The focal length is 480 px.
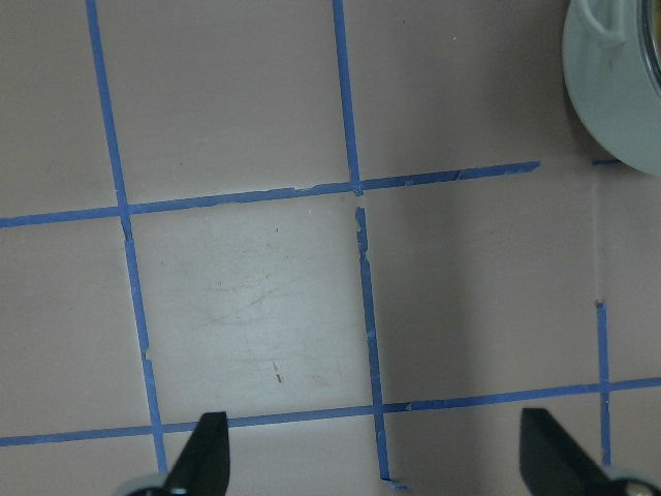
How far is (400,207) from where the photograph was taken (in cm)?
48.0

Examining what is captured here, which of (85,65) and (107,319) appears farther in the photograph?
(107,319)

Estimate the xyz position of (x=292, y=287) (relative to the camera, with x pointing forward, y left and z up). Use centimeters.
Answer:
(49.2, 4.2, -3.9)

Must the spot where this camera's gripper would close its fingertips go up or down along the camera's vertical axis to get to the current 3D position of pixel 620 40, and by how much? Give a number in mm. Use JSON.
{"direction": "up", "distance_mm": 207}

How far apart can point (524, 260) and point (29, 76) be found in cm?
52.4

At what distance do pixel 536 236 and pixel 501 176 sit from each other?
0.071 meters

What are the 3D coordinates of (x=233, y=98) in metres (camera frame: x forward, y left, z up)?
(0.469, 0.097, 0.148)

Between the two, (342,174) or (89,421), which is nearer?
(342,174)

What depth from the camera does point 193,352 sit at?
502 mm

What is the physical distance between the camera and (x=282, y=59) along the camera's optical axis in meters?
0.463

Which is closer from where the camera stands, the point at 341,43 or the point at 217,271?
the point at 341,43

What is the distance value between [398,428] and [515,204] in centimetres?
26.4

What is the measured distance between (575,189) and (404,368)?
0.819ft

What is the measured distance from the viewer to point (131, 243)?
488mm

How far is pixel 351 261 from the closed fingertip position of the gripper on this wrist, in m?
0.331

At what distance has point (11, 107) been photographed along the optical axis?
1.548 feet

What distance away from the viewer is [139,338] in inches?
19.73

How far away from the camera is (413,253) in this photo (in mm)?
486

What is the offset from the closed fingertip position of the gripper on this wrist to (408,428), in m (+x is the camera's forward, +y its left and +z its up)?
(0.350, -0.068, -0.133)

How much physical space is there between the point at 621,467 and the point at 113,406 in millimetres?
549

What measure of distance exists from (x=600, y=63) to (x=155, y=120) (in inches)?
15.76

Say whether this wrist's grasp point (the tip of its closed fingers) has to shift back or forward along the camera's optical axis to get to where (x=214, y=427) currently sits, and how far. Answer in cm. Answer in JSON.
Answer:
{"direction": "back", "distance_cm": 2.6}

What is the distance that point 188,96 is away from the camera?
469 millimetres

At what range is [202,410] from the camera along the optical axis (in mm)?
511

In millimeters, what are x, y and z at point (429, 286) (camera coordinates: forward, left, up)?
(490, -98, -38)
